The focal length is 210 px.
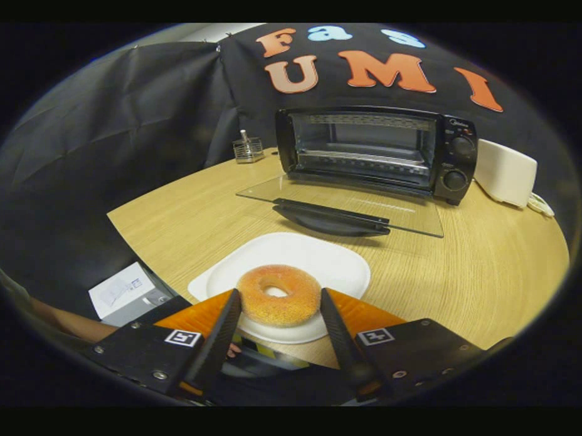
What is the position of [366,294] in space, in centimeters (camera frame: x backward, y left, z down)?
(-18.3, -7.7, 8.7)

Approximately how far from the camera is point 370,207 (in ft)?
1.114

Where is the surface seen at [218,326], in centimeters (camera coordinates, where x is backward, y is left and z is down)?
(-8.7, 3.7, 6.4)

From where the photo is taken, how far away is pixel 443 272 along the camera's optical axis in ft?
0.602

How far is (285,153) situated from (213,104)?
104.0cm

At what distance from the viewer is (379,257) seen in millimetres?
225

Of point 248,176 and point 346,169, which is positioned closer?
point 346,169

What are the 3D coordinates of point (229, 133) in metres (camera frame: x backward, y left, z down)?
(-1.267, 0.415, -0.673)

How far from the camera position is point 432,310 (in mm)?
147

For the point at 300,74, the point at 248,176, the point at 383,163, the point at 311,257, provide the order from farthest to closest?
the point at 300,74 > the point at 248,176 > the point at 383,163 > the point at 311,257

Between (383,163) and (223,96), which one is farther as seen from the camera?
(223,96)

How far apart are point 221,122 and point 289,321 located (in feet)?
4.671

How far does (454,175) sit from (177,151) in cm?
125.8

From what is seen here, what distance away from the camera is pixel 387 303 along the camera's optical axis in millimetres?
168

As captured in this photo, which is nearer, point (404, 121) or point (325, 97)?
point (404, 121)

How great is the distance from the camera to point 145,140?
81.0cm

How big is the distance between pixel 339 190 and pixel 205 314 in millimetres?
372

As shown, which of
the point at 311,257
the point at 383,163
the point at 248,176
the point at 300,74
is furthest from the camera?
the point at 300,74

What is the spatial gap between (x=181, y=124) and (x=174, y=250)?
3.460 feet

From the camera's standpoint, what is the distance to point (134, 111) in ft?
2.188

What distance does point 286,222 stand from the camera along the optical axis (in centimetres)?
31.9

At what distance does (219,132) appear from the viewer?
1222 mm

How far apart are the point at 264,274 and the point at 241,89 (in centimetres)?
140.1
